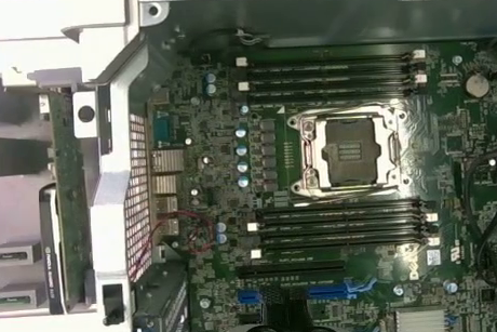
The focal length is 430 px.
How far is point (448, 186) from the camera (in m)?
0.365
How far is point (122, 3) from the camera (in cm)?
21.1
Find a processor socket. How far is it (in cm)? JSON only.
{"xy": [345, 150], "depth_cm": 36.0}
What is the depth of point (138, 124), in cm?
30.5
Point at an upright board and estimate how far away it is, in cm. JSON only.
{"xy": [64, 195], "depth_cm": 30.3}
